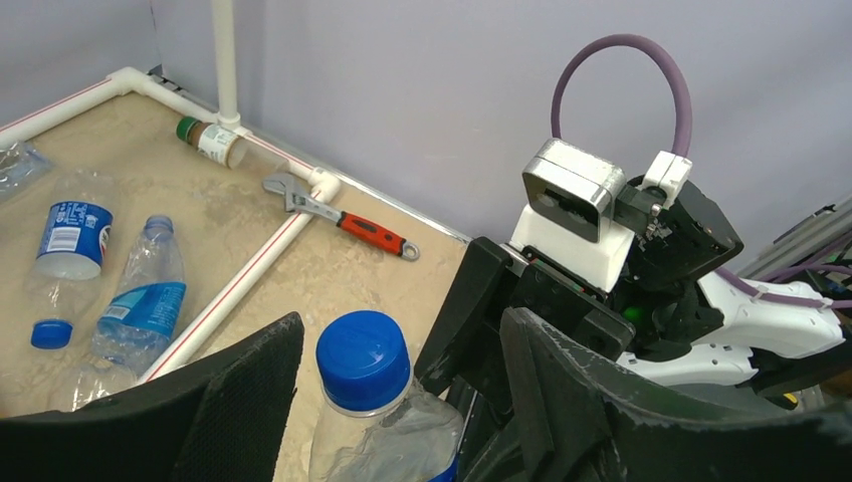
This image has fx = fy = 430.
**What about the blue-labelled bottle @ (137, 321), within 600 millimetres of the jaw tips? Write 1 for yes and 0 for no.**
1

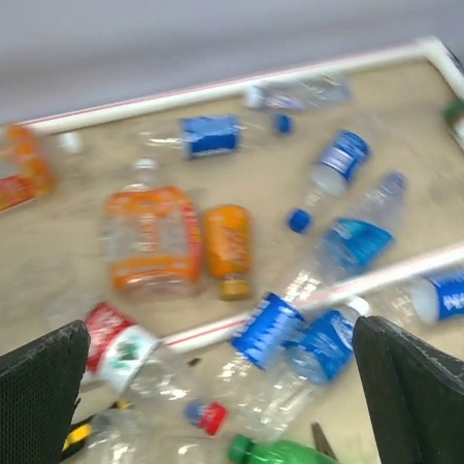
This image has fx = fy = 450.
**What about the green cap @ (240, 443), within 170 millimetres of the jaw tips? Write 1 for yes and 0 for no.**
0

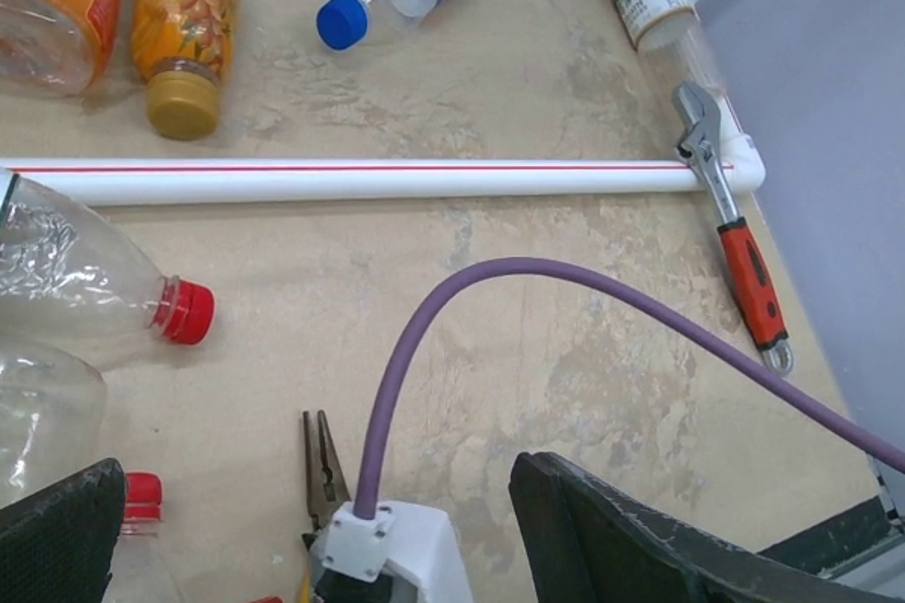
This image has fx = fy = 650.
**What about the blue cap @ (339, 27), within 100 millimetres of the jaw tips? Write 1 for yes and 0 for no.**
0

